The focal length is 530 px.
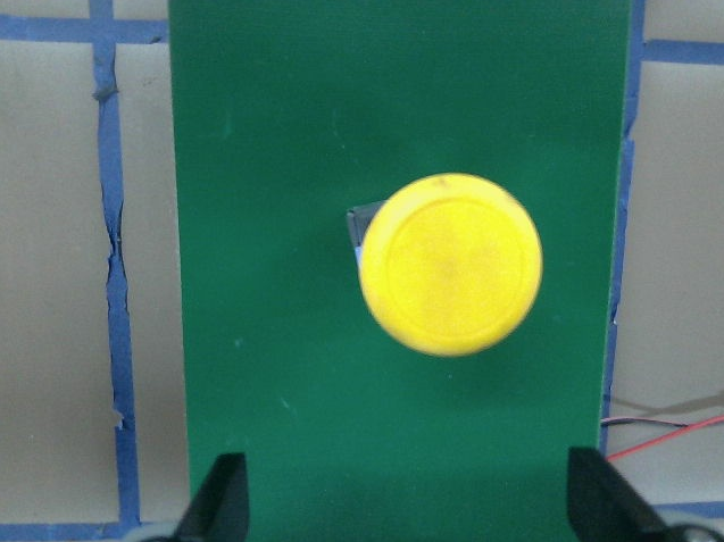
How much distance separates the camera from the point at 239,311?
0.18 metres

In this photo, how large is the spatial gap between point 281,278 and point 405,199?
69mm

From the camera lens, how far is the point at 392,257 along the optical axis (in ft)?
0.40

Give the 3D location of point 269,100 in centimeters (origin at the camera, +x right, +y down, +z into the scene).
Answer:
(-3.0, -5.5, 17.0)

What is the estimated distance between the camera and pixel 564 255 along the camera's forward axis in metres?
0.18

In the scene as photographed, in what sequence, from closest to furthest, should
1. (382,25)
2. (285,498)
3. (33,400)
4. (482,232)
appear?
(482,232), (382,25), (285,498), (33,400)

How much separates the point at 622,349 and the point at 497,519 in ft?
0.39

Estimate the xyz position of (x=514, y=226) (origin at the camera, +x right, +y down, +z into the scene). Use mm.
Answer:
(36, -10, 124)

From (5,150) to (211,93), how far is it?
0.426 ft

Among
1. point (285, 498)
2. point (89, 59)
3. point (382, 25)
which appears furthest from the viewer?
point (89, 59)

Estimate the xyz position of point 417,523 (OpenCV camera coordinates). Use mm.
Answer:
(21, 94, 196)

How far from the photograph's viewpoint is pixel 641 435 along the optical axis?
272 mm

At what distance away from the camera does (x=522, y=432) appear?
0.628ft

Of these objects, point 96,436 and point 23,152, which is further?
point 96,436

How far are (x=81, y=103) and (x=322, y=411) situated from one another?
6.78 inches

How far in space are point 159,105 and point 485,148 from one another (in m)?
0.15

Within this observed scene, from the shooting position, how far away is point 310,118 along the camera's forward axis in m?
0.17

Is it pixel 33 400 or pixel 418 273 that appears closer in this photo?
pixel 418 273

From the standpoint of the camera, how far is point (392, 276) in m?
0.12

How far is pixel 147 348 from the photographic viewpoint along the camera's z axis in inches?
9.92

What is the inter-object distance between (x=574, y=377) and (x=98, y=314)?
0.686ft

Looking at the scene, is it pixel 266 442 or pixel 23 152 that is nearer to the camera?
pixel 266 442

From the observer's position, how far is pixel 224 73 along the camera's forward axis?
16.7 centimetres
